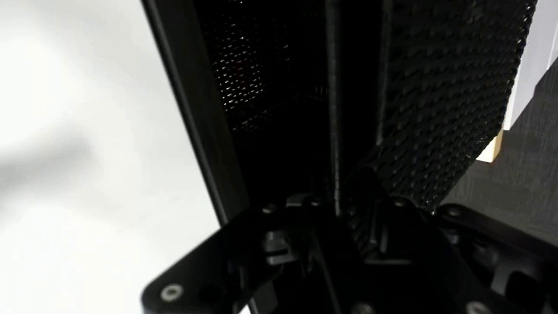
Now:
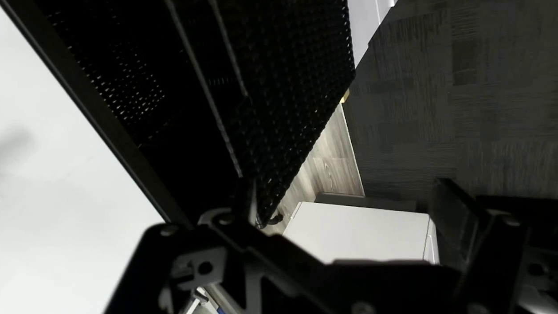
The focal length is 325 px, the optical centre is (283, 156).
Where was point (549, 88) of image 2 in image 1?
out of view
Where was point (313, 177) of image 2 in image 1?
hidden
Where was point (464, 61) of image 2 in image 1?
out of view
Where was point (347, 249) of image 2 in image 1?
hidden
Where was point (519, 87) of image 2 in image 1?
out of view
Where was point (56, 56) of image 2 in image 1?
[172, 10]
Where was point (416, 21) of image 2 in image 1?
out of view
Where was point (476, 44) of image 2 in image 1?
out of view
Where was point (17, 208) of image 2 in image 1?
[23, 271]
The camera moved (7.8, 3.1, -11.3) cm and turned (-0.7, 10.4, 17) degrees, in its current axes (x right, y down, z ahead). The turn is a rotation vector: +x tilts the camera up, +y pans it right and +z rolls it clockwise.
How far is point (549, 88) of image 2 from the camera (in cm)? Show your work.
Same point in image 1: out of view, so can't triangulate
Estimated depth ≈ 123.9 cm
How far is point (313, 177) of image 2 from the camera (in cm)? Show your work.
Same point in image 1: hidden, so can't triangulate
Estimated depth ≈ 210.5 cm
